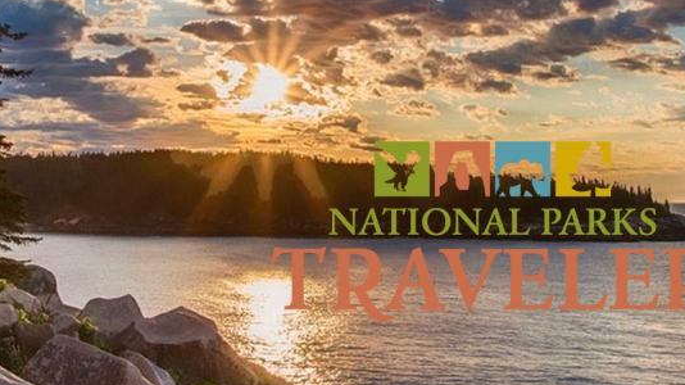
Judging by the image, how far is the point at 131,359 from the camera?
2315 centimetres

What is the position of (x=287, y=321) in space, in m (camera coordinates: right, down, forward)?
(-4.49, 10.47, 74.78)

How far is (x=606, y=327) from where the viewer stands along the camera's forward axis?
245ft

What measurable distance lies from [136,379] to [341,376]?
33338 millimetres

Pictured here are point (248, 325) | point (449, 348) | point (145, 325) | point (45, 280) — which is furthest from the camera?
point (248, 325)

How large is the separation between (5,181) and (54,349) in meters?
21.6

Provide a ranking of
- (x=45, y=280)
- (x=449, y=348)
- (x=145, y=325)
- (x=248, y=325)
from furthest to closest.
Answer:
(x=248, y=325) > (x=449, y=348) > (x=45, y=280) > (x=145, y=325)

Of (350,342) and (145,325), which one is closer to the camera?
(145,325)

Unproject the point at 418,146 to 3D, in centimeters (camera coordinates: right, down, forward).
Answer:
(581, -352, 6996)

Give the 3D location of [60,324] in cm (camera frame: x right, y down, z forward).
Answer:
(-796, 371, 2564)

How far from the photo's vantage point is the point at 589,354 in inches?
2401

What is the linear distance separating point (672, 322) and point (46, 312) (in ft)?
209

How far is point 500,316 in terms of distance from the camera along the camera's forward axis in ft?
260

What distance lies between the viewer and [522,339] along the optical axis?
6692cm

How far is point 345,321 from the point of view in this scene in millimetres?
75985

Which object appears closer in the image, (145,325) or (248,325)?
(145,325)

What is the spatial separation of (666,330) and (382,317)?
22.8m

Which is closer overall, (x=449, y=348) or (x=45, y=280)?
(x=45, y=280)

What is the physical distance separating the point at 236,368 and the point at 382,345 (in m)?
37.3

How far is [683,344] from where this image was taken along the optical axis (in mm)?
68063

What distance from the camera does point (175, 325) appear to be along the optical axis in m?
27.7

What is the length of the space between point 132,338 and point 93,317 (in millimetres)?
2056

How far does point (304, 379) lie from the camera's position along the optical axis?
52.2 m
